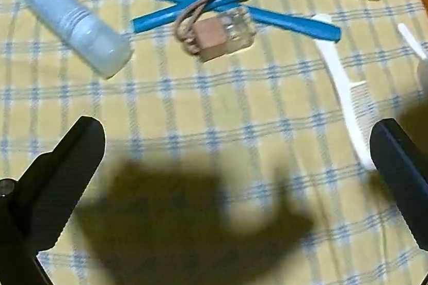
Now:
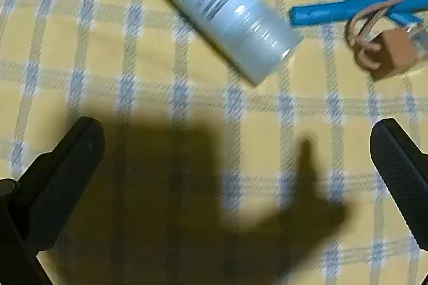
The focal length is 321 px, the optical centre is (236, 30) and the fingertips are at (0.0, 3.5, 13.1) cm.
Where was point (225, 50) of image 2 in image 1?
[86, 58]
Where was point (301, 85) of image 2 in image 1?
[141, 73]
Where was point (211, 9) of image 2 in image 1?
[68, 33]
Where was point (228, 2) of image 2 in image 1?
[75, 27]
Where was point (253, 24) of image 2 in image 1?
[92, 38]
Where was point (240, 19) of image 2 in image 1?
[84, 36]
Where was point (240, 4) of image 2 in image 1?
[83, 26]
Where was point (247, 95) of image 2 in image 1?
[102, 85]
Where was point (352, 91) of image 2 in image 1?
[182, 72]
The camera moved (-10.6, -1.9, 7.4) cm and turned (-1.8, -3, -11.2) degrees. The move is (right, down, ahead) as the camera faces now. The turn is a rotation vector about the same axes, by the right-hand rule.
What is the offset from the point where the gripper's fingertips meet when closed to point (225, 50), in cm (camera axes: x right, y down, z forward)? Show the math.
Same point in image 1: (86, 58)
Lens distortion: too large to triangulate
Estimated depth ~ 17.0 cm
Right of the camera = (x - centre x) * depth / focal length = (225 - 236) * 17.0 / 321 = -0.6 cm
Down from the camera = (y - centre y) * depth / focal length = (50 - 30) * 17.0 / 321 = 1.1 cm
Offset = (right, down, depth) - fingertips = (-0.6, 1.1, 17.0) - (0.0, 3.5, 13.1) = (-0.6, -2.4, 3.9) cm
Would closing now pinch that exact spot? no
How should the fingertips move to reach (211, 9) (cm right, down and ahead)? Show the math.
Same point in image 1: (68, 33)
Lens distortion: too large to triangulate
Estimated depth ~ 16.1 cm
Right of the camera = (x - centre x) * depth / focal length = (211 - 236) * 16.1 / 321 = -1.3 cm
Down from the camera = (y - centre y) * depth / focal length = (9 - 30) * 16.1 / 321 = -1.1 cm
Offset = (right, down, depth) - fingertips = (-1.3, -1.1, 16.1) - (0.0, 3.5, 13.1) = (-1.3, -4.6, 3.0) cm
Would closing now pinch that exact spot? no
